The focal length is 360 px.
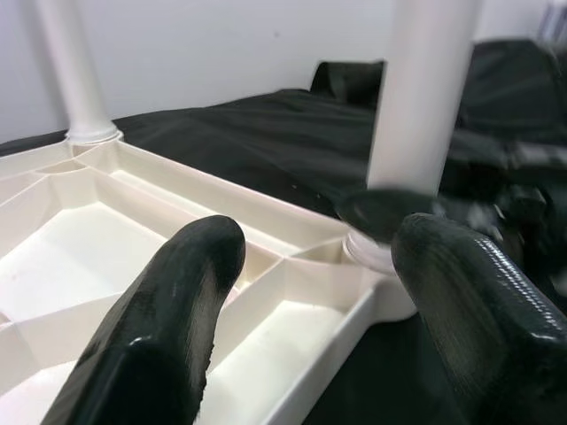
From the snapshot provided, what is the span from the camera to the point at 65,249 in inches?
10.64

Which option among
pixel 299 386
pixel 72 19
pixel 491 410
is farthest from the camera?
pixel 72 19

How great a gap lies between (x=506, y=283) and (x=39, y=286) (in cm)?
26.8

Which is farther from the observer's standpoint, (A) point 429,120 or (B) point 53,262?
(B) point 53,262

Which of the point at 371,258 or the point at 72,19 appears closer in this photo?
the point at 371,258

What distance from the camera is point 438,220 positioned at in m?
0.088

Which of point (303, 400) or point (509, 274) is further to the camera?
point (303, 400)

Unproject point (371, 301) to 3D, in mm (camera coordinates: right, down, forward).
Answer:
(46, 51, 202)

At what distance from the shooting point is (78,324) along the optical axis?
0.622 ft

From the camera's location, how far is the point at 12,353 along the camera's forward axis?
17.4cm

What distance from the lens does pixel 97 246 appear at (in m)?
0.274

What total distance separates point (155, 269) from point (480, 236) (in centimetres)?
6.7

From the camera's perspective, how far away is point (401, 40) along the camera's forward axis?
169 millimetres

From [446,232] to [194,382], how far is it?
61mm

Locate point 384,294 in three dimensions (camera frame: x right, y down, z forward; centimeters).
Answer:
(5.5, 4.8, 20.8)

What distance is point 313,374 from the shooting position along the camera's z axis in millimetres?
159

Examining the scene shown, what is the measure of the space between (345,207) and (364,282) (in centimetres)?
5.1

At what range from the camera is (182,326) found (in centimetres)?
6.1

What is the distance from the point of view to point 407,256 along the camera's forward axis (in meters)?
0.094

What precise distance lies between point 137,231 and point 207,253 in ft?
0.769

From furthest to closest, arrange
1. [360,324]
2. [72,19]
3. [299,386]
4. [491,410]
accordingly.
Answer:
[72,19]
[360,324]
[299,386]
[491,410]

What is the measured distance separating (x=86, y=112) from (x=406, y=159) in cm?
37.9

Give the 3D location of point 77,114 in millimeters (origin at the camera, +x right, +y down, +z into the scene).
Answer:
(-241, -110, 408)
